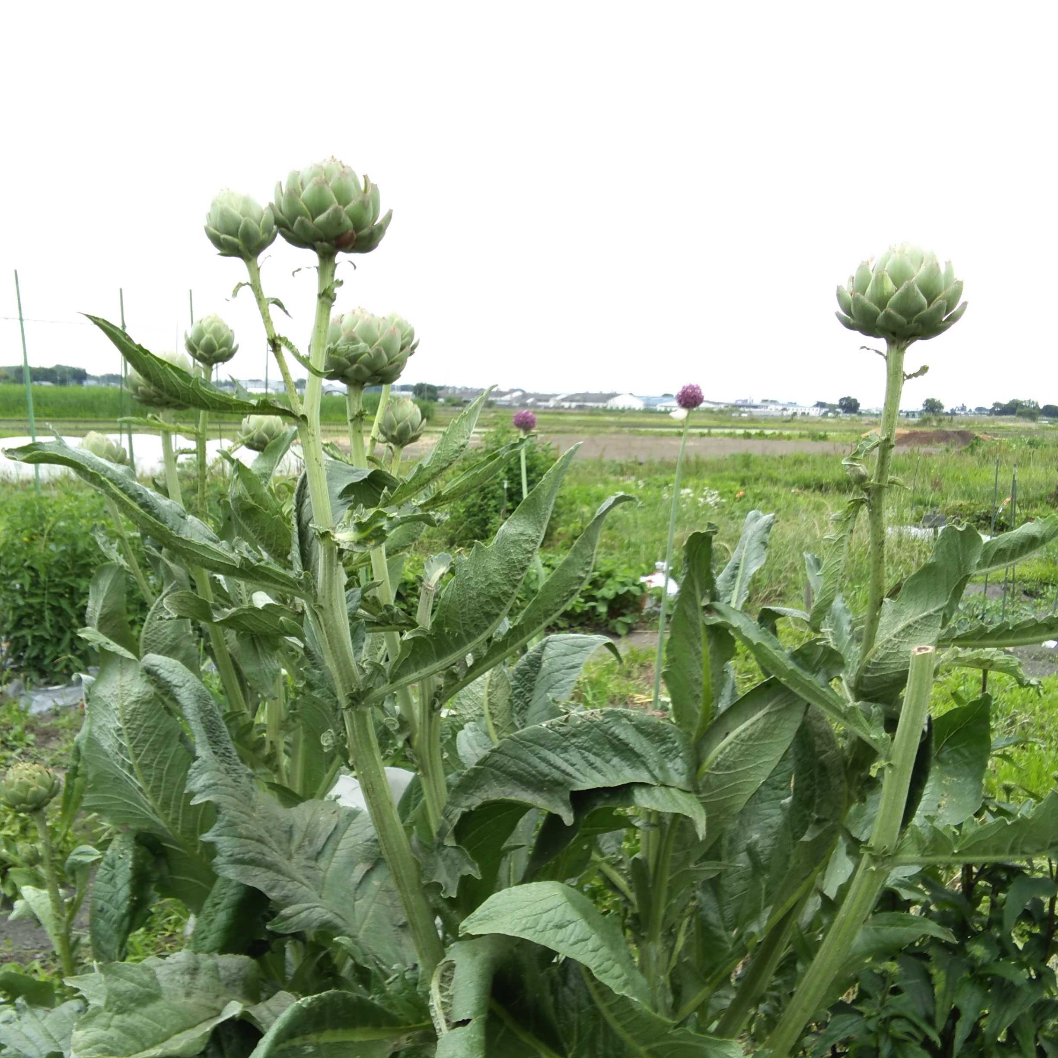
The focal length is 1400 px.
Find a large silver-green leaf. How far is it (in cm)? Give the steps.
Pixel: (289, 839)
Opposite edges: (143, 659), (405, 964)
Size in pixels = √((405 - 143)² + (964 - 659)²) = 402 px
True size ≈ 40.2 cm
Distance from the camera = focal length · true size / size in pixels = 1400 · 40.2 / 402 = 140.0 cm
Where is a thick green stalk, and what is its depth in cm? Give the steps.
Pixel: (347, 661)
Opposite edges: (320, 254), (426, 973)
Size in pixels = √((426 - 320)² + (973 - 254)²) = 727 px
True size ≈ 68.1 cm
Distance from the camera = focal length · true size / size in pixels = 1400 · 68.1 / 727 = 131.1 cm
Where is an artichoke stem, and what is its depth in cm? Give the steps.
Pixel: (878, 497)
Opposite edges: (856, 681), (894, 342)
Size in pixels = √((894 - 856)² + (681 - 342)²) = 341 px
True size ≈ 33.3 cm
Distance from the camera = focal length · true size / size in pixels = 1400 · 33.3 / 341 = 136.7 cm
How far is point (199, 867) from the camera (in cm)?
150.9
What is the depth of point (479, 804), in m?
1.32
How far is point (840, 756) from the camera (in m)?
1.41
